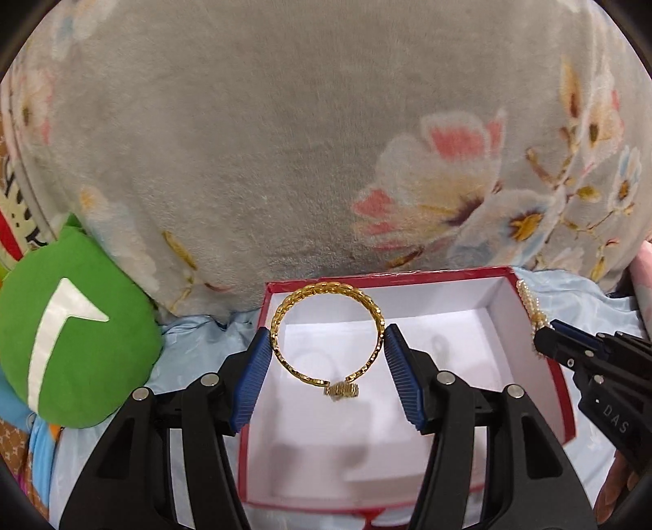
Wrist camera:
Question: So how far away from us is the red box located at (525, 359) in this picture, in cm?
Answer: around 22.6 cm

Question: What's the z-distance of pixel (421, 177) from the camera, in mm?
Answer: around 233 mm

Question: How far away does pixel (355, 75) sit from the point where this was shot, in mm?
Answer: around 161 mm

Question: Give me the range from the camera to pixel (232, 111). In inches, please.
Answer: around 7.0 in

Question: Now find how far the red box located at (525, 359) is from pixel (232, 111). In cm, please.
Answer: around 42.1 cm

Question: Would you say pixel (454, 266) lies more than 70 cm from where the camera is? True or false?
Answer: false

